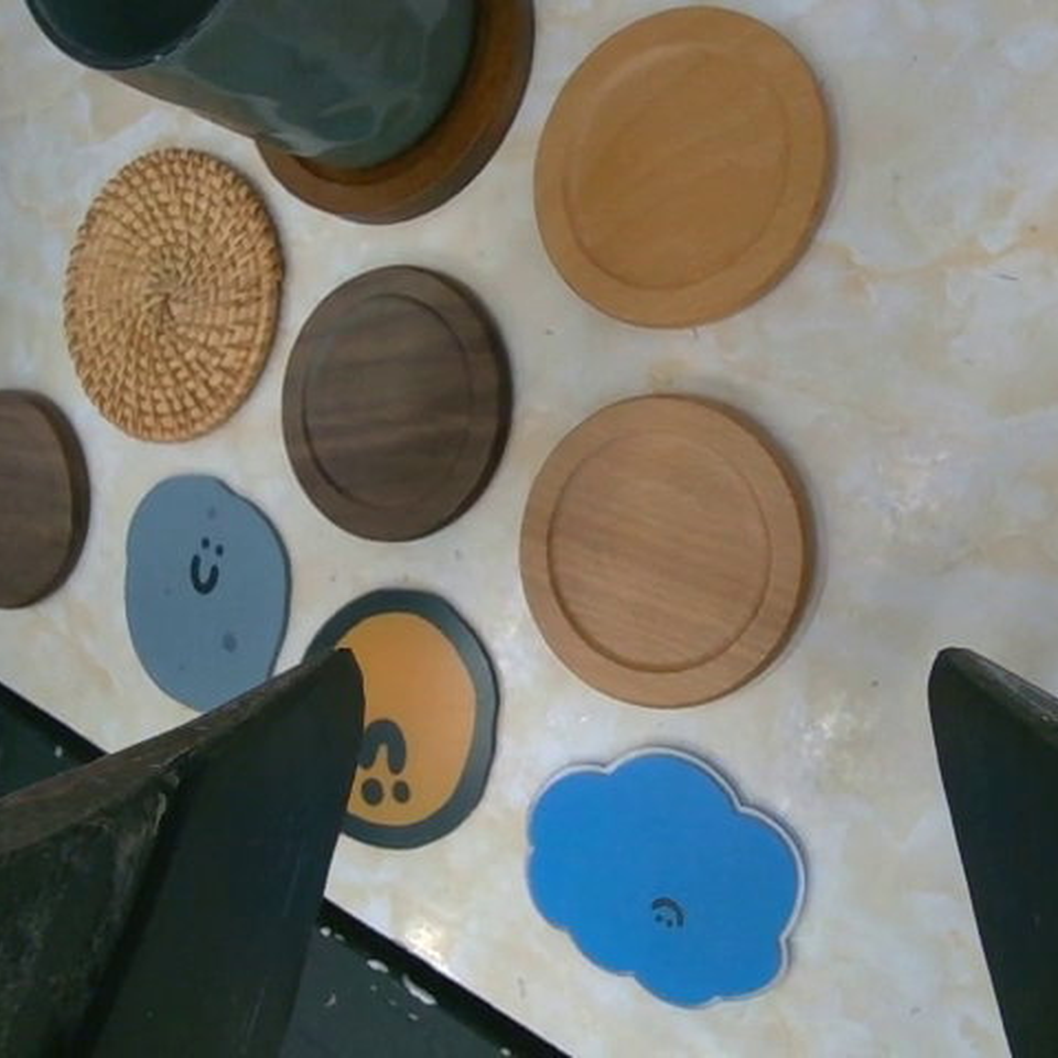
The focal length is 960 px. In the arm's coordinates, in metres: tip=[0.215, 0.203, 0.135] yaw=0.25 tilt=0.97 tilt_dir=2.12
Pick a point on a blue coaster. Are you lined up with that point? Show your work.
Blue coaster: at (666, 880)
Going straight down, the gripper lands at: (828, 625)
Offset right in the picture: about -0.049 m
Offset up in the picture: about -0.077 m
Picture right, in the arm's axes = (cos(yaw), sin(yaw)) = (cos(0.25), sin(0.25)) = (0.969, 0.247)
Picture up, in the arm's axes = (-sin(yaw), cos(yaw)) = (-0.247, 0.969)
Move = offset right * picture right + offset up * picture up = -0.049 * (0.969, 0.247) + (-0.077) * (-0.247, 0.969) = (-0.028, -0.087) m
Goal = tip + move = (0.215, 0.203) + (-0.028, -0.087) = (0.187, 0.116) m
Distance to move = sqrt((-0.028)^2 + (-0.087)^2) = 0.091 m
Lined up (within 0.02 m)? 0.091 >= 0.02, so no
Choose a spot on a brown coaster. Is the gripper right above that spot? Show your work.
Brown coaster: at (666, 534)
Going straight down, the gripper lands at: (828, 625)
Offset right in the picture: about -0.045 m
Offset up in the picture: about 0.025 m
Picture right, in the arm's axes = (cos(yaw), sin(yaw)) = (cos(0.25), sin(0.25)) = (0.969, 0.247)
Picture up, in the arm's axes = (-sin(yaw), cos(yaw)) = (-0.247, 0.969)
Move = offset right * picture right + offset up * picture up = -0.045 * (0.969, 0.247) + 0.025 * (-0.247, 0.969) = (-0.050, 0.013) m
Goal = tip + move = (0.215, 0.203) + (-0.050, 0.013) = (0.165, 0.216) m
Distance to move = sqrt((-0.050)^2 + 0.013^2) = 0.052 m
Lined up (within 0.02 m)? 0.052 >= 0.02, so no
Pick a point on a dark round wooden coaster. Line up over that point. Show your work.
Dark round wooden coaster: at (393, 391)
Going straight down, the gripper lands at: (828, 625)
Offset right in the picture: about -0.142 m
Offset up in the picture: about 0.072 m
Picture right, in the arm's axes = (cos(yaw), sin(yaw)) = (cos(0.25), sin(0.25)) = (0.969, 0.247)
Picture up, in the arm's axes = (-sin(yaw), cos(yaw)) = (-0.247, 0.969)
Move = offset right * picture right + offset up * picture up = -0.142 * (0.969, 0.247) + 0.072 * (-0.247, 0.969) = (-0.155, 0.035) m
Goal = tip + move = (0.215, 0.203) + (-0.155, 0.035) = (0.060, 0.238) m
Distance to move = sqrt((-0.155)^2 + 0.035^2) = 0.159 m
Lined up before moving (within 0.02 m)? 0.159 >= 0.02, so no
